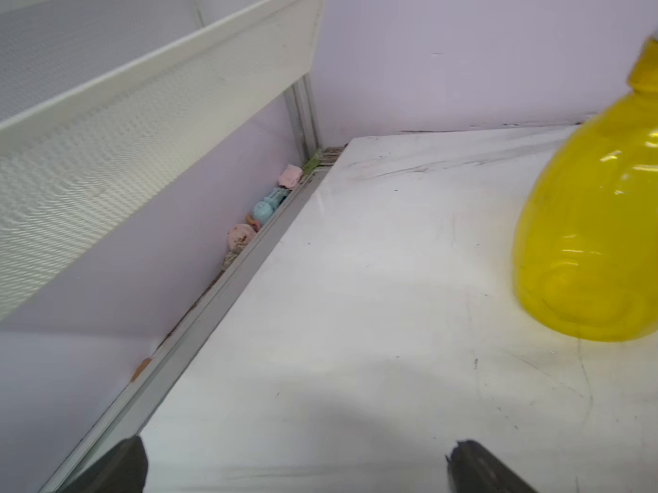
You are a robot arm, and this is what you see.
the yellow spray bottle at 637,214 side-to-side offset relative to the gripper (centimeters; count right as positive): +14.9
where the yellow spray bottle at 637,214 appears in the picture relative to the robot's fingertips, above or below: above
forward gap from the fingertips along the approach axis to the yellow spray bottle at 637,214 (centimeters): 7.5
